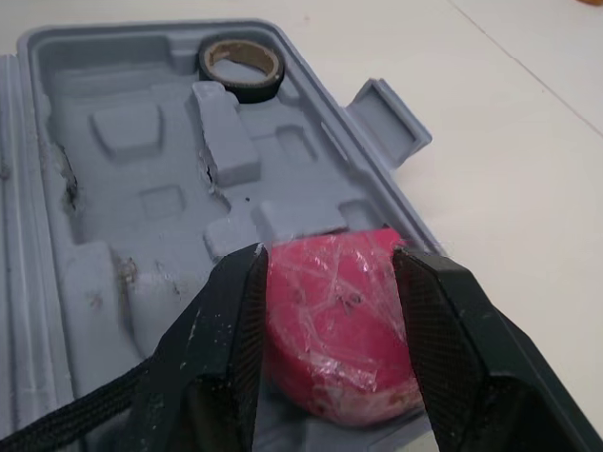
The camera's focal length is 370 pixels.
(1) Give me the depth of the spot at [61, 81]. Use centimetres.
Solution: about 16.2 cm
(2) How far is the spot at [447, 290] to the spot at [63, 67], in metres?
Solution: about 0.184 m
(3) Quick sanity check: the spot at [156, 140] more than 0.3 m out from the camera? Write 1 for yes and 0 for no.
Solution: 0
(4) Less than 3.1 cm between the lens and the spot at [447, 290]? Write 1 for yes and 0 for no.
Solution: 0
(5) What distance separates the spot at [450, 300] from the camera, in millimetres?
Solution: about 72 mm
